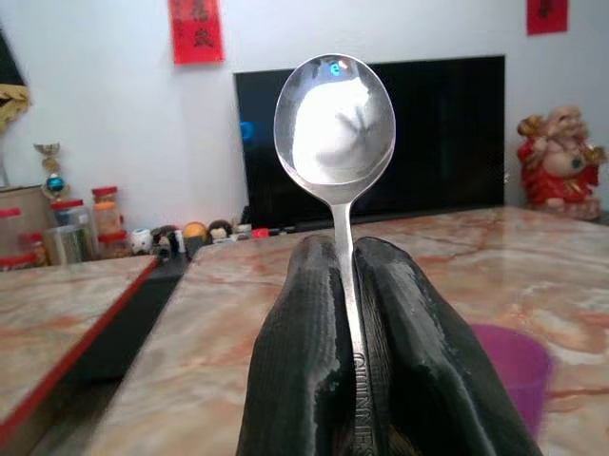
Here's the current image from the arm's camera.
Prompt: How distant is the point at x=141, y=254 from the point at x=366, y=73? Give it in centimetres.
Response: approx. 152.6 centimetres

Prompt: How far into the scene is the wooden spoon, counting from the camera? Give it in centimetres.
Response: not found

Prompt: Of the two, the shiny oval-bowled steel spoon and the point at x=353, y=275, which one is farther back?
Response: the shiny oval-bowled steel spoon

